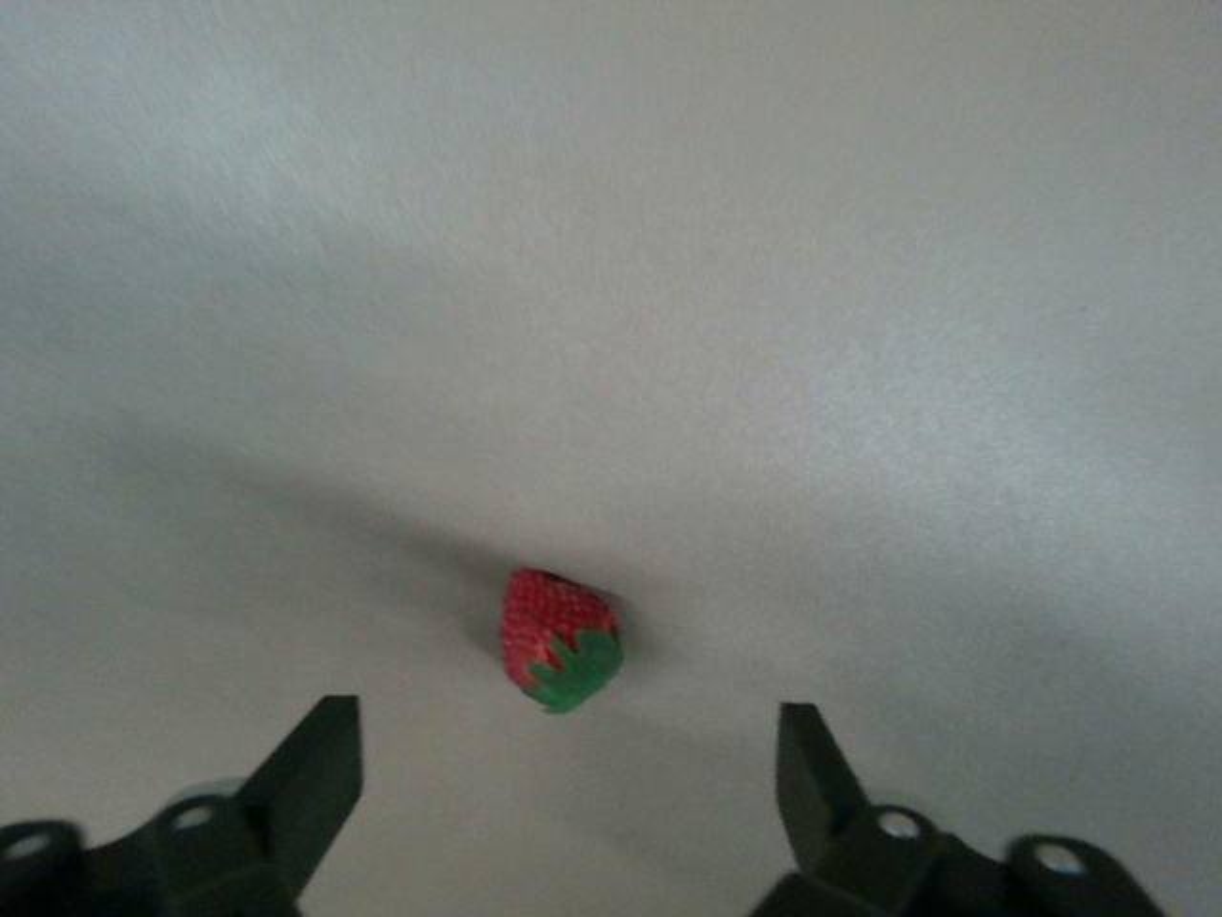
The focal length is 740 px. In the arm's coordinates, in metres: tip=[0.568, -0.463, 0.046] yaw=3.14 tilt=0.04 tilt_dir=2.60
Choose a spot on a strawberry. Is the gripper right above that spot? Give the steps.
Strawberry: pixel (558, 629)
Going straight down, the gripper lands at: (573, 695)
Offset right in the picture ~ -0.004 m
Offset up in the picture ~ 0.017 m
Picture right, in the arm's axes = (cos(yaw), sin(yaw)) = (cos(3.14), sin(3.14)) = (-1.000, 0.002)
Picture up, in the arm's axes = (-sin(yaw), cos(yaw)) = (-0.002, -1.000)
Move = offset right * picture right + offset up * picture up = -0.004 * (-1.000, 0.002) + 0.017 * (-0.002, -1.000) = (0.004, -0.017) m
Goal = tip + move = (0.568, -0.463) + (0.004, -0.017) = (0.572, -0.480) m
Length of the move = sqrt(0.004**2 + (-0.017)**2) = 0.017 m
Lined up (within 0.02 m)? 0.017 < 0.02, so yes
